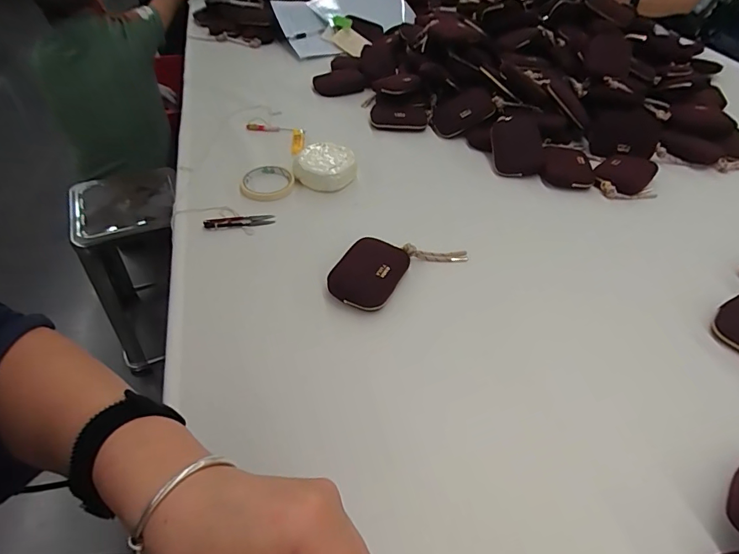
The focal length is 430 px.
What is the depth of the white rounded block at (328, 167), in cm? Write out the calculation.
Edge pixels: (292, 167), (357, 167)
Real span ≈ 11.2 cm
Span in pixels = 357 - 292 = 65 px
Depth = focal length * real span / span in pixels = 430 * 11.2 / 65 = 74.1 cm
